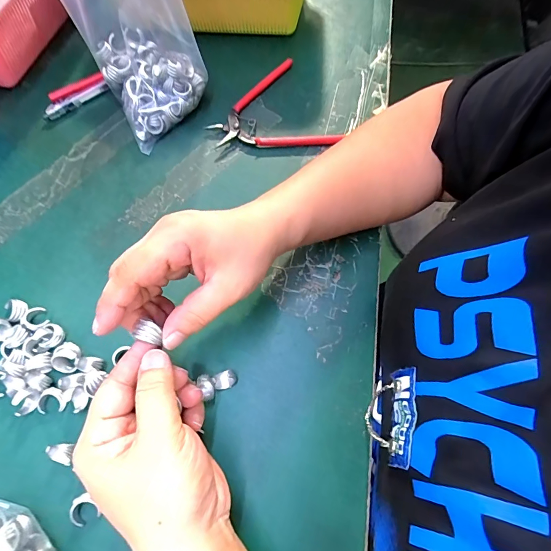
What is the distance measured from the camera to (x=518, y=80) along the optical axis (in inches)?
8.76

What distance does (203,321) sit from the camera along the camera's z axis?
8.50 inches

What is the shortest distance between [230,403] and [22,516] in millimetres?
151

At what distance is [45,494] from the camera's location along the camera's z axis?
0.798 ft

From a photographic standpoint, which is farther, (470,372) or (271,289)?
(271,289)

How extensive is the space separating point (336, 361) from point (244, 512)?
122 millimetres

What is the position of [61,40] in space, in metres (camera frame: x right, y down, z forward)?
(-0.260, -0.285, 0.427)

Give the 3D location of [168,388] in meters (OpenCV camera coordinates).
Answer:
(-0.059, 0.062, 0.194)

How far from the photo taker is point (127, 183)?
352mm

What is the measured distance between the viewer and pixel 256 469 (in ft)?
0.810

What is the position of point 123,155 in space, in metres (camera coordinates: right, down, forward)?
(-0.158, -0.125, 0.366)

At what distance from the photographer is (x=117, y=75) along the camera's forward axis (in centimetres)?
35.8

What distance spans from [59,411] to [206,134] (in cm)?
29.0

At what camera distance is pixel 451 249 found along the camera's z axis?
202mm

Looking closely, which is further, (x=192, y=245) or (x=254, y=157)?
(x=254, y=157)

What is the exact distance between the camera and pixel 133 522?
0.549 ft

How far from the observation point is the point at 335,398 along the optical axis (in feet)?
0.876

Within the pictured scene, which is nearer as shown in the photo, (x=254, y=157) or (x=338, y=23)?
(x=254, y=157)

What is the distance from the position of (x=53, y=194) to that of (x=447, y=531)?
1.312ft

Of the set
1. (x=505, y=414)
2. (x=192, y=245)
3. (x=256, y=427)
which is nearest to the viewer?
(x=505, y=414)

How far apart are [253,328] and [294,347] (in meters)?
0.038

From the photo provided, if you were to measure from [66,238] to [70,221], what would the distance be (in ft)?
0.063

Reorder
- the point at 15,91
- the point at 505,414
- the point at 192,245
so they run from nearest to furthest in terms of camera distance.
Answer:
the point at 505,414 < the point at 192,245 < the point at 15,91
